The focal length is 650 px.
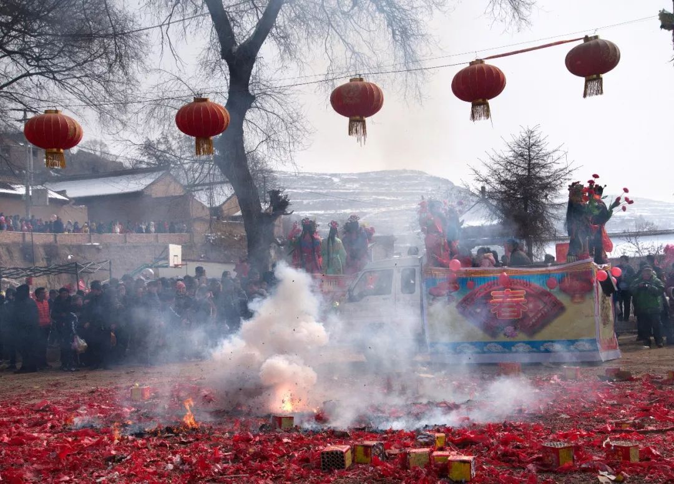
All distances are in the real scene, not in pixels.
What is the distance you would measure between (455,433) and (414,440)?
1.55 ft

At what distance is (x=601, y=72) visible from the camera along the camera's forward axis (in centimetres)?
933

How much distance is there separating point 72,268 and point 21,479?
2010 cm

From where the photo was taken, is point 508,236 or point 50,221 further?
point 50,221

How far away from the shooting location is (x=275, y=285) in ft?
34.3

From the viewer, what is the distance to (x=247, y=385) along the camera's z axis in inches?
357

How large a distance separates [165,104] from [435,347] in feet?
40.2

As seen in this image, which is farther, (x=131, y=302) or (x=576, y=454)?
(x=131, y=302)

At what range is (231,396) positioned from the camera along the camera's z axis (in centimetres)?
921

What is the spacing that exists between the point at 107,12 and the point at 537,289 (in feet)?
37.1

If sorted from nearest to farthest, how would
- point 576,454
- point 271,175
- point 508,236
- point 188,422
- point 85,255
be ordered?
point 576,454
point 188,422
point 508,236
point 85,255
point 271,175

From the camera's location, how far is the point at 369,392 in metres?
9.59

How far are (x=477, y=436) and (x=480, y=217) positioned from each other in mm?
31965

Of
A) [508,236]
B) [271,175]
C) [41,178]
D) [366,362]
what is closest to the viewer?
[366,362]

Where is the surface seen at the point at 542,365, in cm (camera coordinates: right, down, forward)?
(376, 226, 1191)

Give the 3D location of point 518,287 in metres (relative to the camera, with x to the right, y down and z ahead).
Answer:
(3.31, 0.84, 11.91)

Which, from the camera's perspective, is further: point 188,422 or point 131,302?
point 131,302

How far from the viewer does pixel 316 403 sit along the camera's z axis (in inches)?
341

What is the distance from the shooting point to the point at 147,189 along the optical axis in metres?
52.7

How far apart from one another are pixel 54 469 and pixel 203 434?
5.51 ft

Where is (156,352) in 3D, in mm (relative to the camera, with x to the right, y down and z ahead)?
(-4285, 2621, 15500)

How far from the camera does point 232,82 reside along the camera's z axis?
18859 mm

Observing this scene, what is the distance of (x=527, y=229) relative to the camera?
27406 mm
